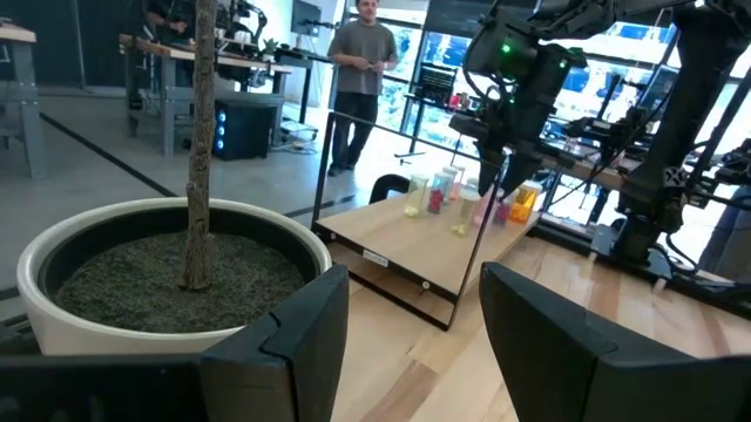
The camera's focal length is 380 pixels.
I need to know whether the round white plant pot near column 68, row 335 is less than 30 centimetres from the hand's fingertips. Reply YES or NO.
YES.
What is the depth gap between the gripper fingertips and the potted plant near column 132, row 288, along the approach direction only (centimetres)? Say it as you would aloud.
Six centimetres.
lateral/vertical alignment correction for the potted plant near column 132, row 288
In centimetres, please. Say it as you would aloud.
Left by thirteen centimetres, down by four centimetres.
